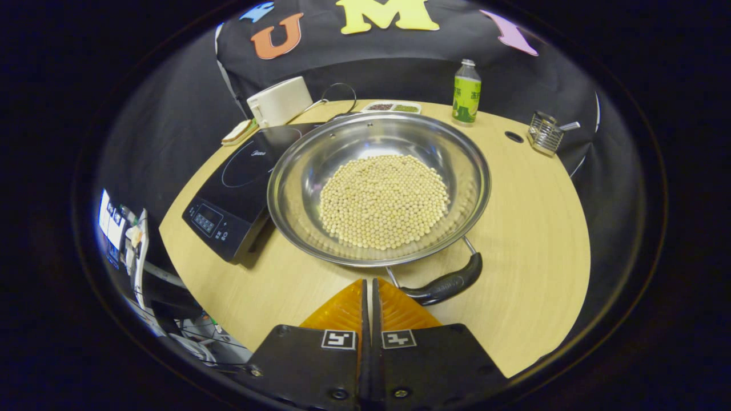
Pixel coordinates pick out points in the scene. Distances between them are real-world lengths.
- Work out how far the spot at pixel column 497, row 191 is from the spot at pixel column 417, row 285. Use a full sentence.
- The straight-line distance between the spot at pixel column 497, row 191 and the spot at pixel column 417, row 285 is 215 mm.
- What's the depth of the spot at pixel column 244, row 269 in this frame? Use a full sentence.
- The camera sees the spot at pixel column 244, row 269 at a depth of 223 mm.
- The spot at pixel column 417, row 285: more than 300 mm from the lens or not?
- no
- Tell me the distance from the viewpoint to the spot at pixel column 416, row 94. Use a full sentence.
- The distance from the camera to the spot at pixel column 416, row 94 is 537 mm.
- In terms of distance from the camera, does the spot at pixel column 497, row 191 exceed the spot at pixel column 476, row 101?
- no
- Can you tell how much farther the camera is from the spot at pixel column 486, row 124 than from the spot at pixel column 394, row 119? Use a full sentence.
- The depth of the spot at pixel column 486, row 124 exceeds that of the spot at pixel column 394, row 119 by 116 mm.
